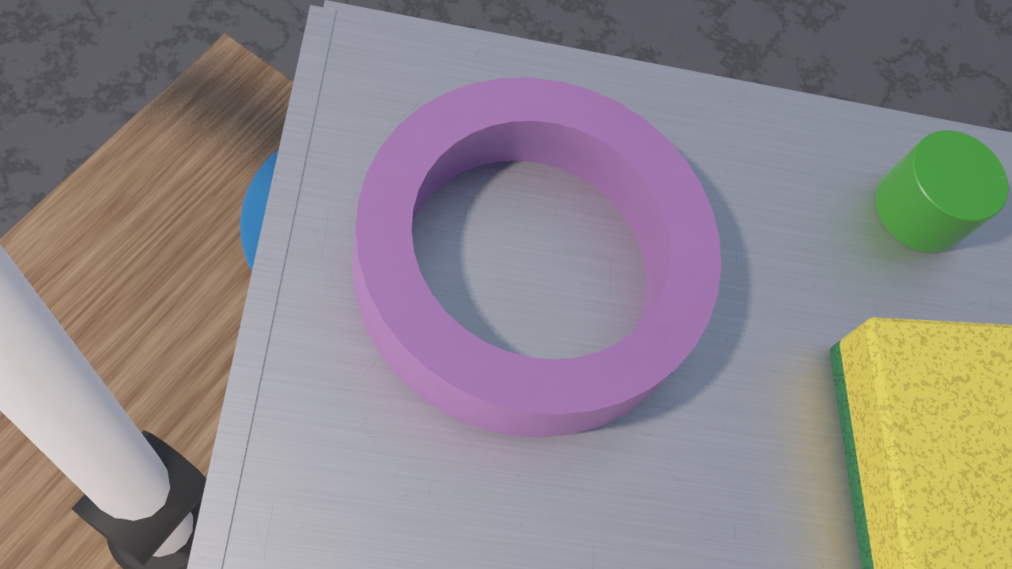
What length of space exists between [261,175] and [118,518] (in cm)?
32.2

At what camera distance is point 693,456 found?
0.31m

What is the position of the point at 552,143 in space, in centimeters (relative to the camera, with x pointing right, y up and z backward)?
(1.4, 4.4, -32.7)

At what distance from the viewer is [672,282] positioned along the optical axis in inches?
11.89

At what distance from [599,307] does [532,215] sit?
0.04 meters

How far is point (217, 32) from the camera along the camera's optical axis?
1.84 metres

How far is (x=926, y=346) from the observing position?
1.004ft

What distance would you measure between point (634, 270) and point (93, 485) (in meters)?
0.34

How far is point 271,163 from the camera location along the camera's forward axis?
2.702ft

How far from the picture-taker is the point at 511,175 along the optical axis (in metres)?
0.34

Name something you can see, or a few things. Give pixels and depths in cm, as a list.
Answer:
- cylinder (942,191): 33.1 cm

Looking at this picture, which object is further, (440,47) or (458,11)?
(458,11)

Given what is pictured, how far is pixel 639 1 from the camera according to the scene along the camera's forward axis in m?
2.03

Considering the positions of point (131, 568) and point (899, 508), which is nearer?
point (899, 508)

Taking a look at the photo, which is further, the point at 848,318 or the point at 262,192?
the point at 262,192

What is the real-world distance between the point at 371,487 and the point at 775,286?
0.471 ft

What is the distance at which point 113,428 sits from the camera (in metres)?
0.50

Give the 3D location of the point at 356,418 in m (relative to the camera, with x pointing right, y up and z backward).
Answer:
(-0.042, -0.038, -0.294)
